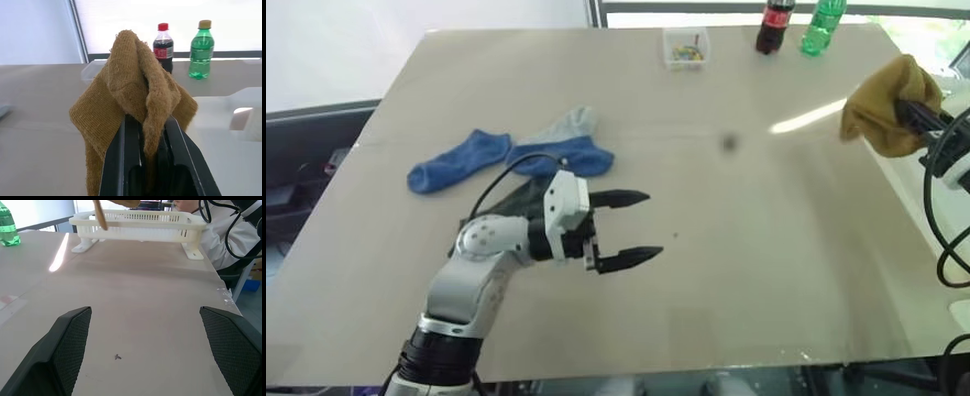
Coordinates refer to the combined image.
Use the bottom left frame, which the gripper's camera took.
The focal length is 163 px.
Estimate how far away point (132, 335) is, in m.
0.21
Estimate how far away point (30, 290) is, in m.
0.31
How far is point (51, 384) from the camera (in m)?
0.06
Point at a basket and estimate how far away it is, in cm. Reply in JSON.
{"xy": [139, 224], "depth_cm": 38.1}
